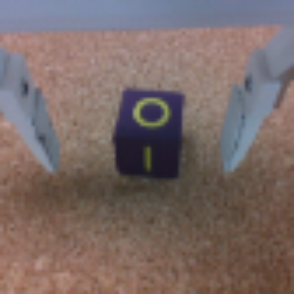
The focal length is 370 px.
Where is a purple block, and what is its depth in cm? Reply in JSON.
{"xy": [148, 138], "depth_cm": 18.5}
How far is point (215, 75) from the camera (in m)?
0.27
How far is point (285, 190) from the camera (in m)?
0.21
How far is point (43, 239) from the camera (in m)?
0.19
